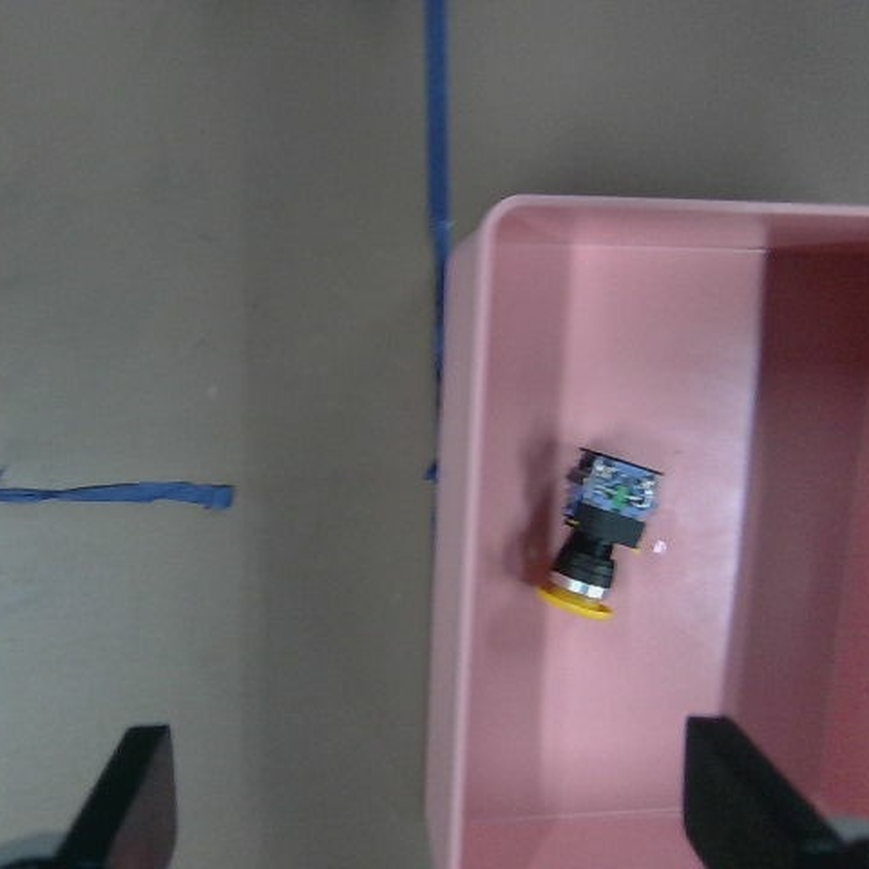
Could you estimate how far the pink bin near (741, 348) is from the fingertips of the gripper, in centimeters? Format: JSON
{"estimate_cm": 32.7}
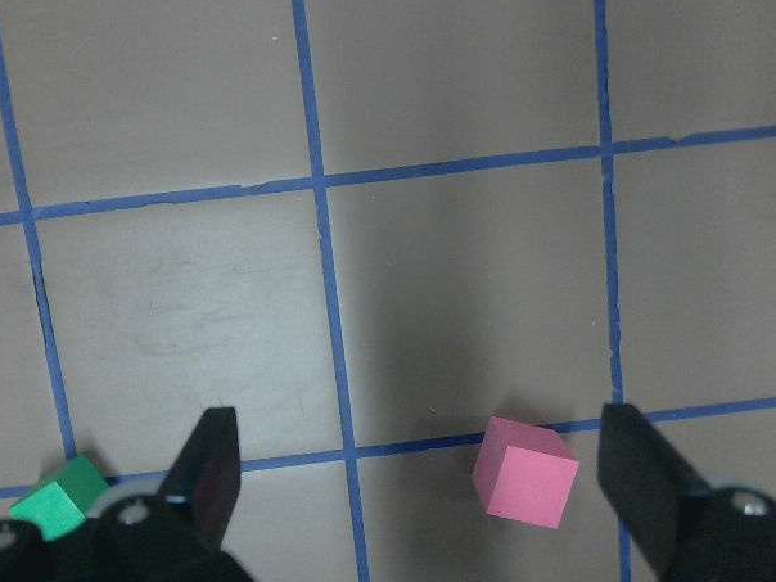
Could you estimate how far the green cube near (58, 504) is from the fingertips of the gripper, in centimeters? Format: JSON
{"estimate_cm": 43.4}
